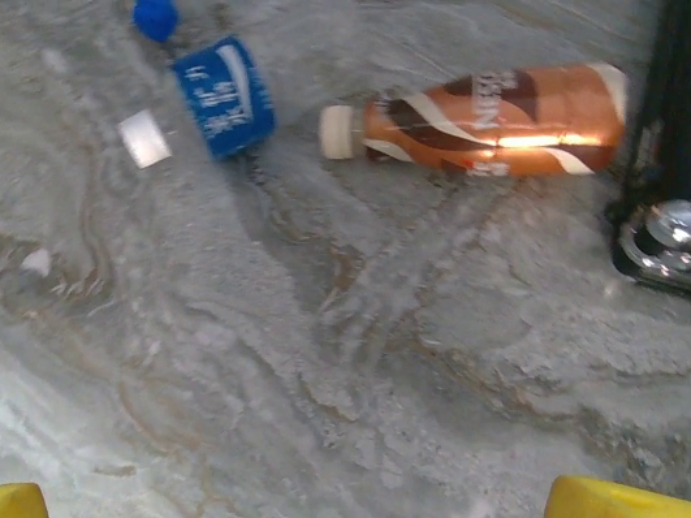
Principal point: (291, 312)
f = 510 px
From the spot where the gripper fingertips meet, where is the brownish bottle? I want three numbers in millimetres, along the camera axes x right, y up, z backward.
(132, 137, -173)

